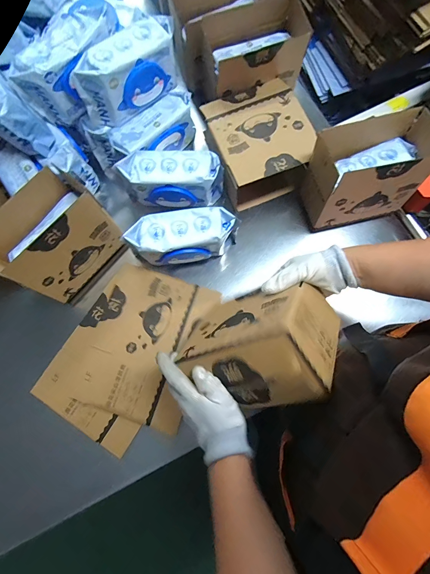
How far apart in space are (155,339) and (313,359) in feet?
1.07

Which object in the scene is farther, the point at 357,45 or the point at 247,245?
the point at 357,45

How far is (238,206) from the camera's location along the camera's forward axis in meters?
0.65

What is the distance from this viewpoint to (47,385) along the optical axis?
566mm

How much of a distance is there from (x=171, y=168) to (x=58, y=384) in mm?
466

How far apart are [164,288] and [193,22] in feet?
1.71

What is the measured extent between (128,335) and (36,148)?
0.40 metres

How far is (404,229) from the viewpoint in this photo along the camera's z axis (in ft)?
2.12

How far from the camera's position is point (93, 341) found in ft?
1.91

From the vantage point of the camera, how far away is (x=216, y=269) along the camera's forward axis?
25.00 inches

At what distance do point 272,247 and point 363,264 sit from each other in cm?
23.4

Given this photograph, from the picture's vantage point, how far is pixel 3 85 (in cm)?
49.6

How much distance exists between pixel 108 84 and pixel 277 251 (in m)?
0.43

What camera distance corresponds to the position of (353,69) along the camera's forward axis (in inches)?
29.08

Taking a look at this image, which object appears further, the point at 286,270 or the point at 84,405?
the point at 84,405

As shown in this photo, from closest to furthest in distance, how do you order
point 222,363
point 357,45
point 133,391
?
point 222,363 < point 133,391 < point 357,45

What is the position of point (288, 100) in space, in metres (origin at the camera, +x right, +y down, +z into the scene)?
(0.147, -0.370, 0.589)

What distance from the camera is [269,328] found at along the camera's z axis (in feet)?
1.16

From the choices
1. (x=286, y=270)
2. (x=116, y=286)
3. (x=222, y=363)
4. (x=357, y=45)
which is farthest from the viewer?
(x=357, y=45)

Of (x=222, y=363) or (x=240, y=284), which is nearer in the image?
(x=222, y=363)

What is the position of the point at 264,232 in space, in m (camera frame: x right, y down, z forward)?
(0.106, -0.118, 0.636)

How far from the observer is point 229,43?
624mm

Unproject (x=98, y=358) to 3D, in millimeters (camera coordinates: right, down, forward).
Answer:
(-226, 139, 574)
